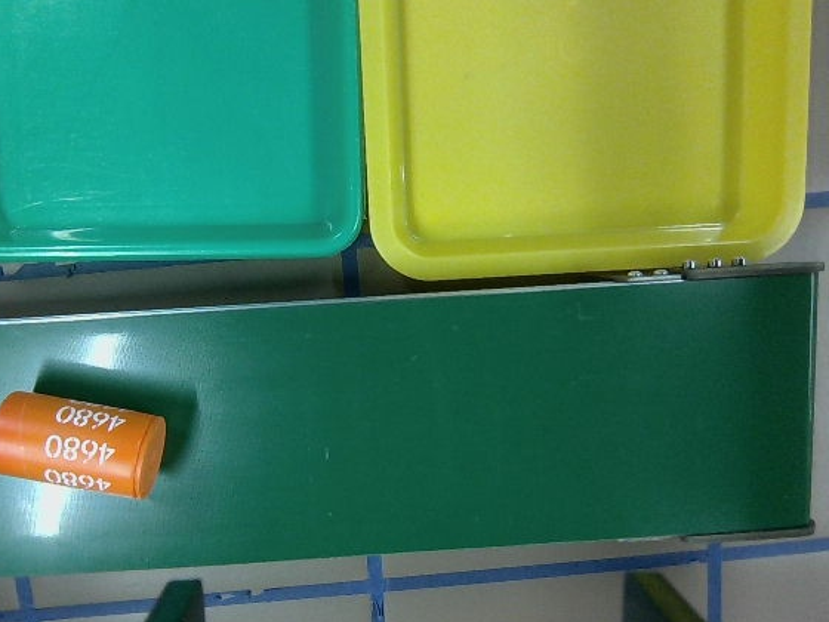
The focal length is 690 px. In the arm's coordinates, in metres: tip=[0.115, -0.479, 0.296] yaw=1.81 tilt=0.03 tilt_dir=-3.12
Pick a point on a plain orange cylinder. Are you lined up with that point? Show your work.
Plain orange cylinder: pixel (48, 439)
Going straight down, the gripper lands at: (378, 410)
Error right in the picture ≈ -0.180 m
Error up in the picture ≈ -0.009 m
Picture right, in the arm's axes = (cos(yaw), sin(yaw)) = (cos(1.81), sin(1.81)) = (-0.237, 0.972)
Picture up, in the arm's axes = (-sin(yaw), cos(yaw)) = (-0.972, -0.237)
Move = error right × picture right + error up × picture up = -0.180 × (-0.237, 0.972) + (-0.009) × (-0.972, -0.237) = (0.051, -0.173) m
New position = tip + move = (0.115, -0.479) + (0.051, -0.173) = (0.166, -0.652) m
Distance to move = √(0.051² + (-0.173)²) = 0.180 m
Lined up (within 0.02 m)? 0.180 ≥ 0.02, so no
